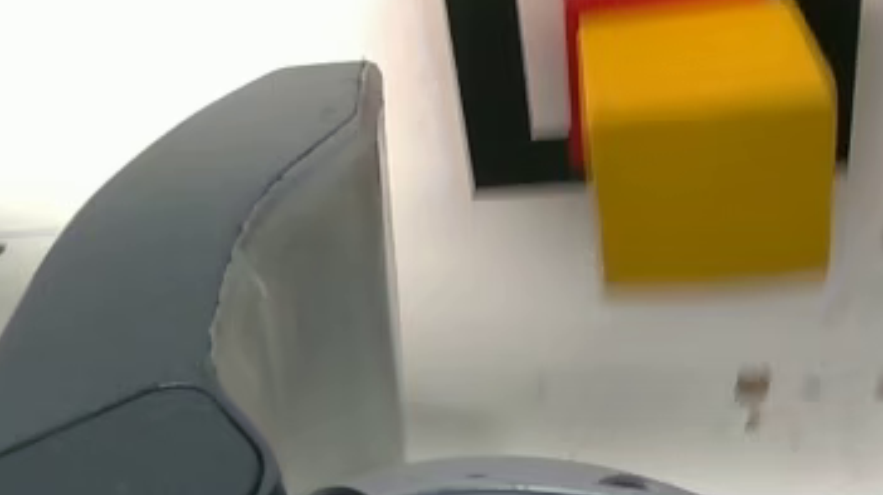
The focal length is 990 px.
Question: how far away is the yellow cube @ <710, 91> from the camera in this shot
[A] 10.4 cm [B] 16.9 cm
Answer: B

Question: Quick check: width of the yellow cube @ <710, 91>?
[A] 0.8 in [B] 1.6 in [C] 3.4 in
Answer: B

